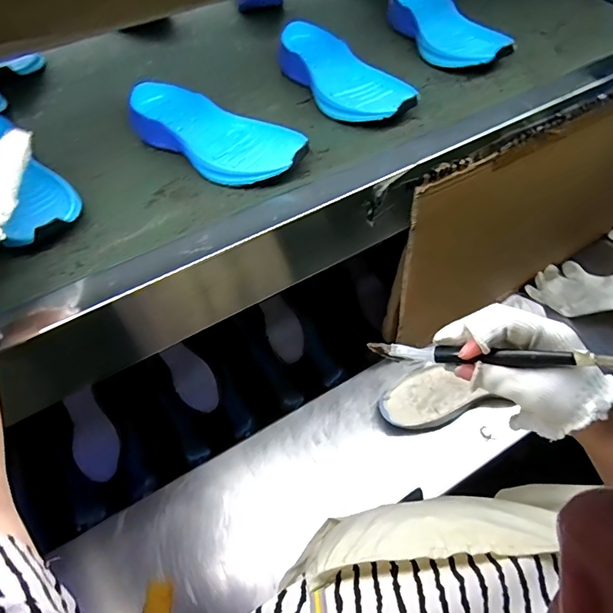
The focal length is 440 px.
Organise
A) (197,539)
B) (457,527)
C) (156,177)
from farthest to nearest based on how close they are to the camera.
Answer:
(197,539), (156,177), (457,527)

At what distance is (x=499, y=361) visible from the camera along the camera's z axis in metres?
0.337

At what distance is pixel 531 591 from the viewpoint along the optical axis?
238 mm

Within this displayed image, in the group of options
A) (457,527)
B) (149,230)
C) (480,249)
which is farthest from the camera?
(480,249)

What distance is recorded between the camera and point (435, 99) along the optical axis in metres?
0.549

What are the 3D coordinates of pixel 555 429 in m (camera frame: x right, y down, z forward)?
(0.186, 0.092, 0.327)

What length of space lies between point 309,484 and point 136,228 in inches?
18.61

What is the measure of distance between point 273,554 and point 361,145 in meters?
0.579

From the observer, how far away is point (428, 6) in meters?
0.647

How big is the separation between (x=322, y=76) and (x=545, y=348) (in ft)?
1.403

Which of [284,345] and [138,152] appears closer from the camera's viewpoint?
[138,152]

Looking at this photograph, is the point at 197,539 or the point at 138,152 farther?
the point at 197,539

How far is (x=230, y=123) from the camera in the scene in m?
0.506

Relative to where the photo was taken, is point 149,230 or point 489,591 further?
point 149,230

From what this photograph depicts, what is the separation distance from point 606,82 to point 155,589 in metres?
0.914

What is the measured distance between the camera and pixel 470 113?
20.85 inches

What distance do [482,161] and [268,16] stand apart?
0.500m

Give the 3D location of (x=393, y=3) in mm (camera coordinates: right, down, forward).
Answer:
(132, -461, 663)

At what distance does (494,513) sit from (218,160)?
0.412 m

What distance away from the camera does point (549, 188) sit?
2.816 ft

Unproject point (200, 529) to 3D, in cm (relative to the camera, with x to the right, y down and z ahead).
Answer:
(-15.7, 33.2, 64.9)

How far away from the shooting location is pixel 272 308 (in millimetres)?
890

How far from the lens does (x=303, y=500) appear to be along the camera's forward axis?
0.678 meters
